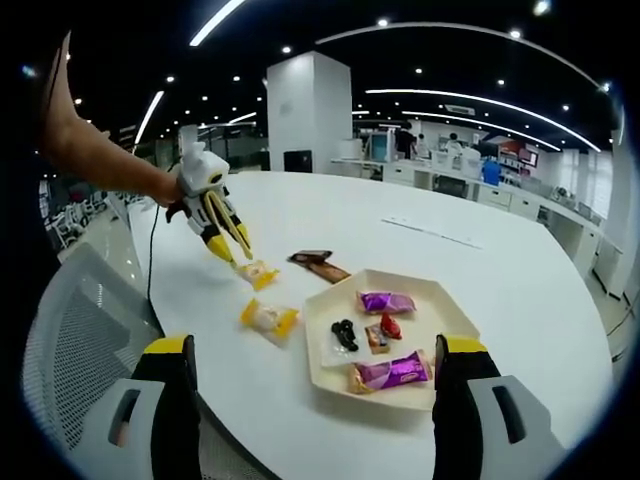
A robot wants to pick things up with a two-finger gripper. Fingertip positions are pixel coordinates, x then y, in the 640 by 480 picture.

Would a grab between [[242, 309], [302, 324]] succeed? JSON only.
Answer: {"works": false, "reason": "blocked"}

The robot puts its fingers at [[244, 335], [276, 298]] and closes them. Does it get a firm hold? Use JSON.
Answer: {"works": true}

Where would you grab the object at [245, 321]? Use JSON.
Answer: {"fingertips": [[248, 334], [274, 298]]}

